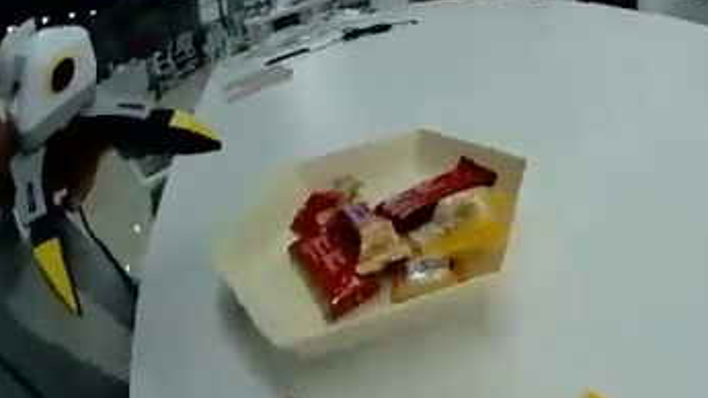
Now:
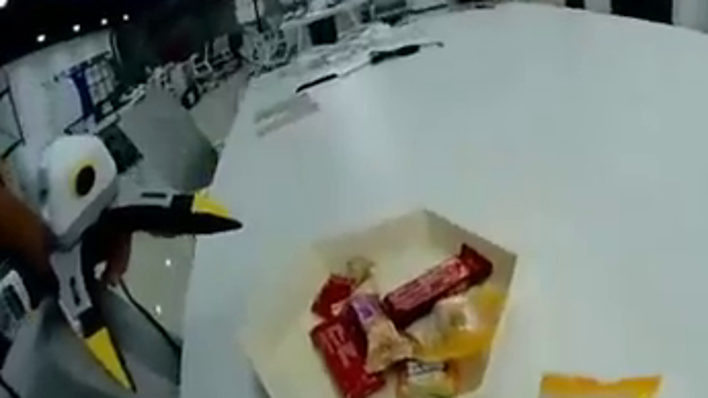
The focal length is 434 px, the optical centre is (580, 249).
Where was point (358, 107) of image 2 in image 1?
[331, 76]
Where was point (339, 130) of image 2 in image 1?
[312, 96]
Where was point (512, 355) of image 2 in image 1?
[522, 258]
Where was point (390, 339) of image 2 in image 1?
[386, 238]
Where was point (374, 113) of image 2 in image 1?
[352, 76]
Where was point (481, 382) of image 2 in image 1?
[498, 268]
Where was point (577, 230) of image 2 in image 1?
[577, 155]
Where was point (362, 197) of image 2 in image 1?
[344, 138]
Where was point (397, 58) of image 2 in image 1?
[370, 35]
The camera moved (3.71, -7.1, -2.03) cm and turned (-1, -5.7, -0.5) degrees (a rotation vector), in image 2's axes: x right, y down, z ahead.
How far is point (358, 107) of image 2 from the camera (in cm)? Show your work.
Same point in image 1: (331, 76)
Lens distortion: too large to triangulate
Estimated depth ≈ 70.2 cm
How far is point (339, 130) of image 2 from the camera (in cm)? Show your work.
Same point in image 1: (312, 96)
Lens distortion: too large to triangulate
Estimated depth ≈ 62.5 cm
